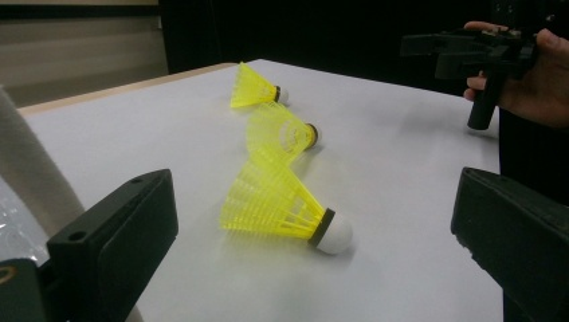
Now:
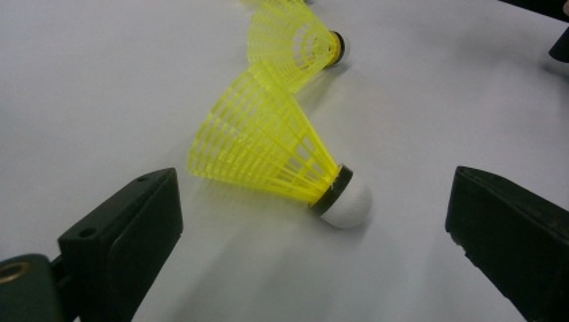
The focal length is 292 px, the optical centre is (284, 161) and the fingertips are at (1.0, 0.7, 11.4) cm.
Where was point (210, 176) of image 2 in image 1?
[235, 226]
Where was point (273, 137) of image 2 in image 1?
[278, 191]
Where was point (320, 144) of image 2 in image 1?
[309, 193]
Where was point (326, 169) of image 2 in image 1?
[316, 210]
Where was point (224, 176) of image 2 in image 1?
[246, 223]
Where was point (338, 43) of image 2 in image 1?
[313, 131]
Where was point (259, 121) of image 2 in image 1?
[268, 181]
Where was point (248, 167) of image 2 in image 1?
[263, 213]
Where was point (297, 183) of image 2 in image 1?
[298, 222]
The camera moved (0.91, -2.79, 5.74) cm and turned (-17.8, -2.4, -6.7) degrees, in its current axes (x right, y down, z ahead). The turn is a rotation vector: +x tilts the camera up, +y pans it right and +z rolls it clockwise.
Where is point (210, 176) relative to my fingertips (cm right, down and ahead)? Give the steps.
Match in image 1: (235, 226)
Lens distortion: small
Corrected for the turn = (235, 226) rotated by (17.8, 2.4, 6.7) degrees = (246, 129)
Shift in y = 129 - 176 = -47 px
Pixels from centre = 129 - 161 = -32 px
Depth = (focal length * move down - pixels from centre * move ahead) / shift = (292 * (-2.79) - (-32) * 5.74) / (-47) = (-814.68 - (-183.68)) / (-47) = -631 / (-47) = 13.4 cm
Right of the camera = (x - centre x) * depth / focal length = (210 - 284) * 13.4 / 292 = -3.4 cm
Down from the camera = (y - centre y) * depth / focal length = (176 - 161) * 13.4 / 292 = 0.7 cm
From the fingertips = (right, down, depth) - fingertips = (-3.4, 0.7, 13.4) - (1.0, 0.7, 11.4) = (-4.4, 0.0, 2.0) cm
Between the fingers? no
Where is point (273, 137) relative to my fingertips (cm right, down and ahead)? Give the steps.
Match in image 1: (278, 191)
Lens distortion: small
Corrected for the turn = (278, 191) rotated by (17.8, 2.4, 6.7) degrees = (292, 99)
Shift in y = 99 - 137 = -38 px
Pixels from centre = 99 - 161 = -62 px
Depth = (focal length * move down - pixels from centre * move ahead) / shift = (292 * (-2.79) - (-62) * 5.74) / (-38) = (-814.68 - (-355.88)) / (-38) = -458.8 / (-38) = 12.1 cm
Right of the camera = (x - centre x) * depth / focal length = (273 - 284) * 12.1 / 292 = -0.5 cm
Down from the camera = (y - centre y) * depth / focal length = (137 - 161) * 12.1 / 292 = -1.0 cm
From the fingertips = (right, down, depth) - fingertips = (-0.5, -1.0, 12.1) - (1.0, 0.7, 11.4) = (-1.5, -1.7, 0.7) cm
Between the fingers? maybe
